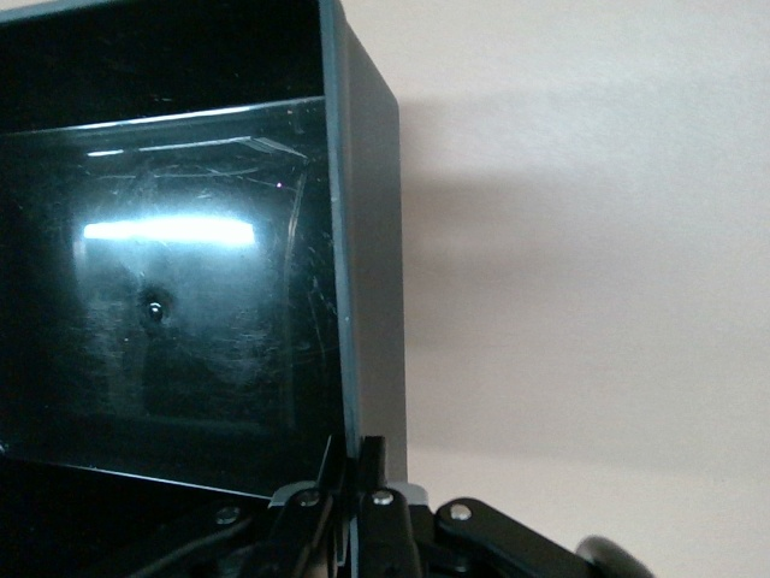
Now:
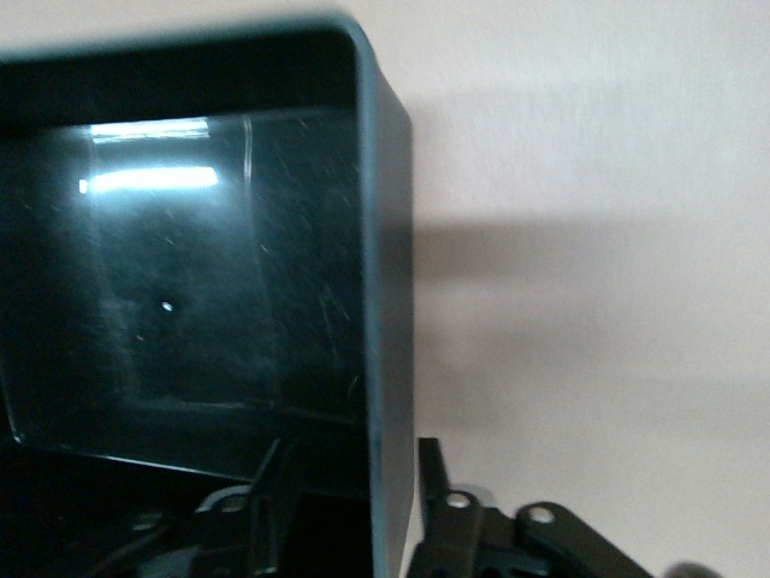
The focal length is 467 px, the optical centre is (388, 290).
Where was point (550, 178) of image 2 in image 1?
[694, 301]
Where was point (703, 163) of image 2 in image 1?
out of view
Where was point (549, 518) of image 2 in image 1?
on the gripper
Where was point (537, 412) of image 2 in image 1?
[662, 457]
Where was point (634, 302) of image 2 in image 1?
[746, 388]
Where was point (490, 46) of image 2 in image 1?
[661, 208]
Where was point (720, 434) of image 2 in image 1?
out of view
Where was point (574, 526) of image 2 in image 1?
on the gripper
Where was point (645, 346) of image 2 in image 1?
[751, 418]
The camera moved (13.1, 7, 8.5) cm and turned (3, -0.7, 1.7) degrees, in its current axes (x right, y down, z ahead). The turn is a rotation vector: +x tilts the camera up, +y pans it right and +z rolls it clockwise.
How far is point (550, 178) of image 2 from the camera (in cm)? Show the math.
Same point in image 1: (694, 301)
Lens distortion: small
Without the rotation = (694, 301) rotated by (-3, 0.7, -1.7) degrees = (703, 316)
Disparity in x = 703 - 550 = 153 px
Pixels from centre = 703 - 388 = 315 px
Depth = (focal length * move right - pixels from centre * move ahead) / disparity = (467 * 13.1 - 315 * 8.5) / 153 = (6117.7 - 2677.5) / 153 = 3440.2 / 153 = 22.5 cm
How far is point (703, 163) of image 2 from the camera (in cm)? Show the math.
Same point in image 1: out of view, so can't triangulate
Depth by eye ~ 20.3 cm
